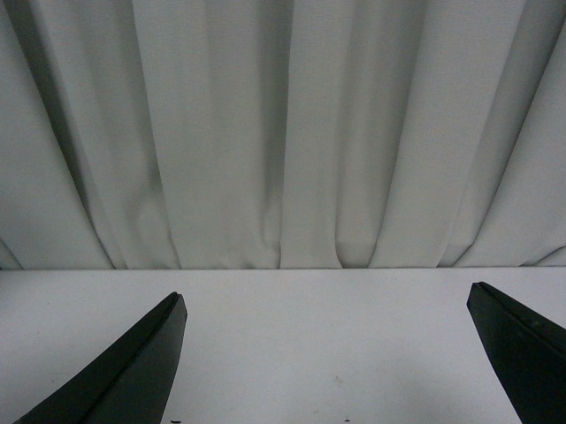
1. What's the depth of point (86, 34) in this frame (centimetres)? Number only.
32.3
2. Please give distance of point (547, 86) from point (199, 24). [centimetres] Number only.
33.4
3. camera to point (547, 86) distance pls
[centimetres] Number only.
33.8
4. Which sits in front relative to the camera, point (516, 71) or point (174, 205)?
point (516, 71)
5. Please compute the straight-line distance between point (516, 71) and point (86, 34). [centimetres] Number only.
41.1
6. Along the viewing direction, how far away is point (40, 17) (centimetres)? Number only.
32.2
